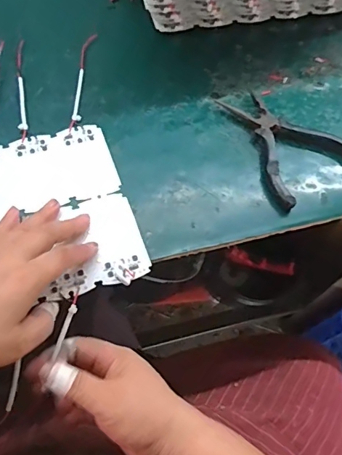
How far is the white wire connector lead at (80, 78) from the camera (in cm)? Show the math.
Edges: (91, 35), (71, 132)
True size ≈ 11.2 cm
Size in the image = sqrt((91 - 71)^2 + (132 - 35)^2) = 99 px
Focal length ≈ 440 px
Depth = focal length * true size / size in the image = 440 * 11.2 / 99 = 49.8 cm
